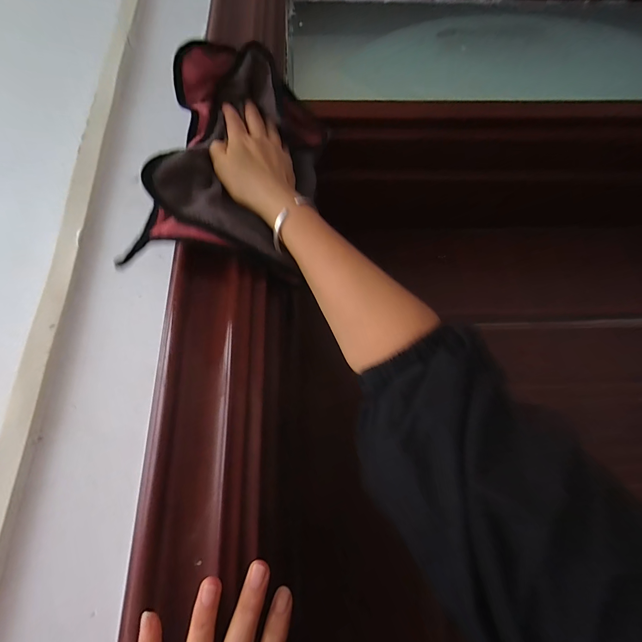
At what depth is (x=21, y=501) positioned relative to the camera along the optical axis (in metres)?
0.23

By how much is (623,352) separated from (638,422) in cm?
13.1

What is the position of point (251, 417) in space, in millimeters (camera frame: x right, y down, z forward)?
(-60, 84, 262)

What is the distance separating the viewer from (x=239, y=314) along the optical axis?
0.29m

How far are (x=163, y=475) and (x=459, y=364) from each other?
0.23 m

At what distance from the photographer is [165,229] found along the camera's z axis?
10.39 inches

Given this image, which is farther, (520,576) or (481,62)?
(481,62)

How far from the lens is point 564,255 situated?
0.56 m

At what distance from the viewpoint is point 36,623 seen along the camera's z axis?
0.21 metres

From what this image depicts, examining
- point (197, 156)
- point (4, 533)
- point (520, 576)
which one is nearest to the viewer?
point (520, 576)

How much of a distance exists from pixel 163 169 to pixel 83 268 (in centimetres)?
12.2

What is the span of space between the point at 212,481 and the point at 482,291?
0.59m

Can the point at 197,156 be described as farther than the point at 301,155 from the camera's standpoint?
No

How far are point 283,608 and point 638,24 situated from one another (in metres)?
1.24

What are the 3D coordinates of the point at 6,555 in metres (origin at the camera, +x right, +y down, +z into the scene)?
(-0.227, 0.169, 0.218)

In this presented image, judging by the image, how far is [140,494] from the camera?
0.23 metres

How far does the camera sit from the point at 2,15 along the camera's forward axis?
0.67 meters

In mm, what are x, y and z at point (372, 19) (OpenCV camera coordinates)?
(98, -578, 579)

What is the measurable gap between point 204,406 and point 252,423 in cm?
4.3

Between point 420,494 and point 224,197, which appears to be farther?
point 224,197

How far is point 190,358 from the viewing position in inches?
10.30

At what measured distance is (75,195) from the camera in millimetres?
310

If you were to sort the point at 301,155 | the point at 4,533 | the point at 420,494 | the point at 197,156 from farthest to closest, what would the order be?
the point at 301,155 > the point at 197,156 > the point at 4,533 > the point at 420,494
